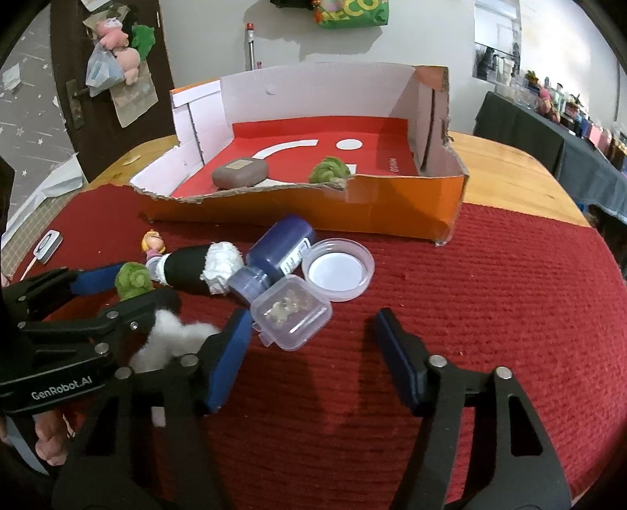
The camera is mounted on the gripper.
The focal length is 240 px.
what depth is the spot at pixel 225,188 at
[m] Return JSON. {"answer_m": 0.213}
what depth is the torn-edged box at 306,214 at
[m] Return JSON. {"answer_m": 0.150}
what depth is the spot at pixel 442,406 at
[m] Return JSON. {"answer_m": 0.051}
what depth is the spot at pixel 175,182 at
[m] Return JSON. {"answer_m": 0.237}
what depth is the spot at pixel 402,349 at
[m] Return JSON. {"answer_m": 0.081}
